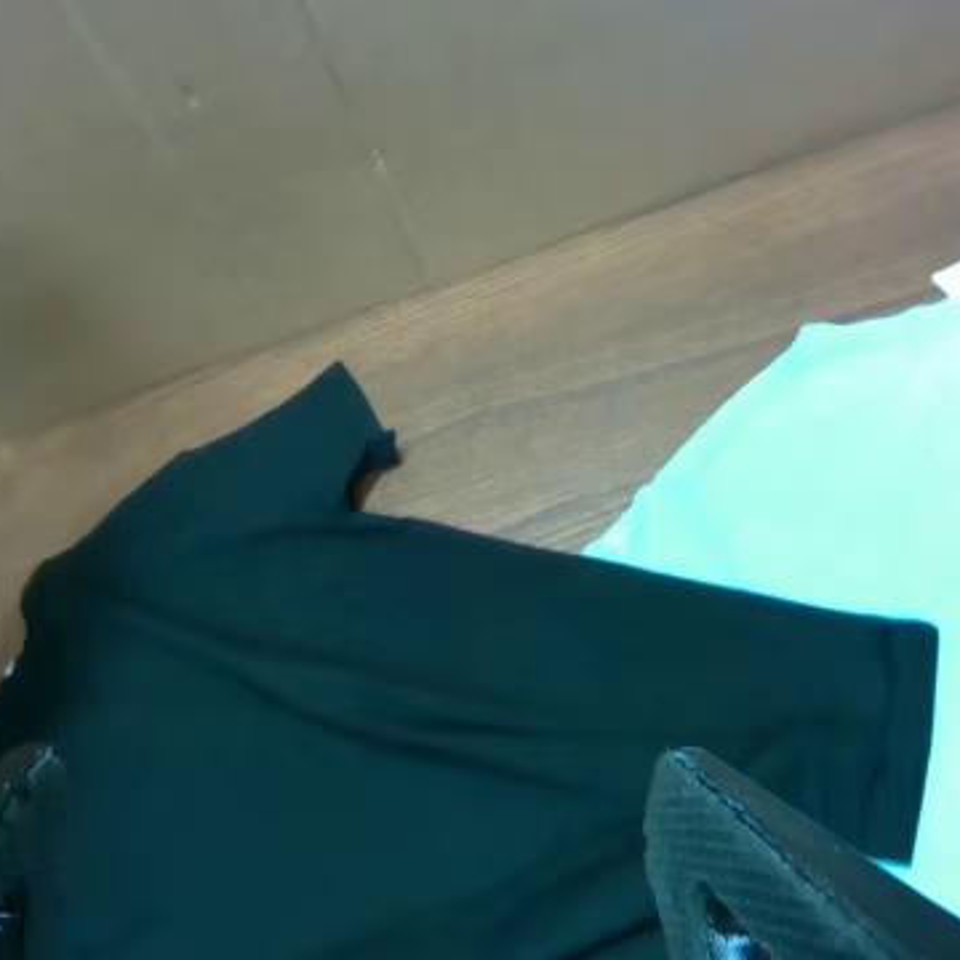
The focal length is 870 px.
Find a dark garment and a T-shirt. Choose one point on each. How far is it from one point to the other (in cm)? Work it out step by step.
Dark garment: pixel (361, 702), depth ~ 56.5 cm
T-shirt: pixel (956, 470), depth ~ 51.0 cm
Gap across the image ~ 38.4 cm
Depth gap = 56.5 - 51.0 = 5.5 cm
Distance = sqrt(gap across the image**2 + depth gap**2) = sqrt(38.4**2 + 5.5**2) = 38.8 cm
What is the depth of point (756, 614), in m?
0.51
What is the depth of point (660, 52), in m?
0.62
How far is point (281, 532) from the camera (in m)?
0.67
